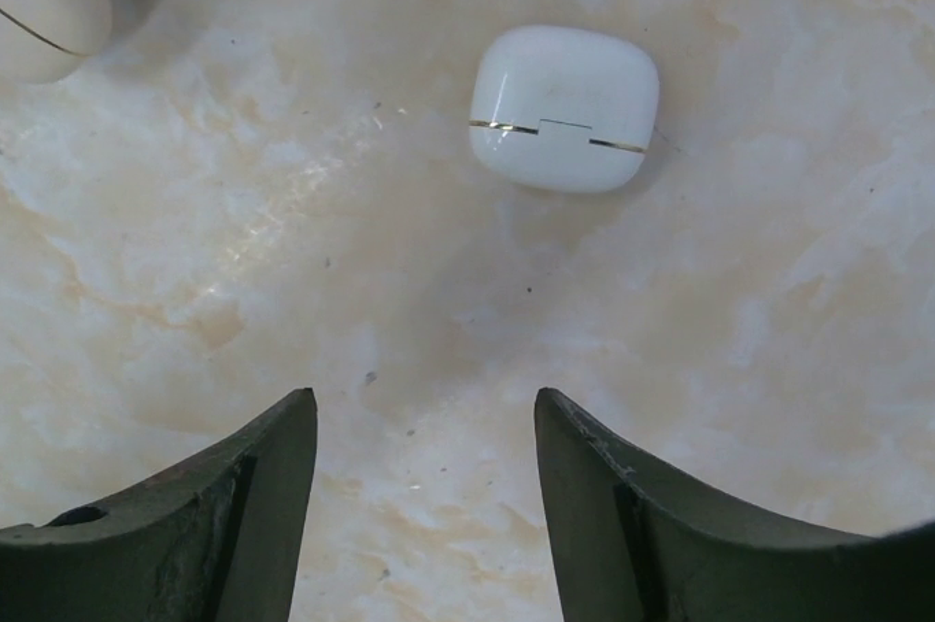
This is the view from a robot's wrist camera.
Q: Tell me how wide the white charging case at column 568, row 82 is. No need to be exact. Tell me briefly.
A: It's about 5 cm across.
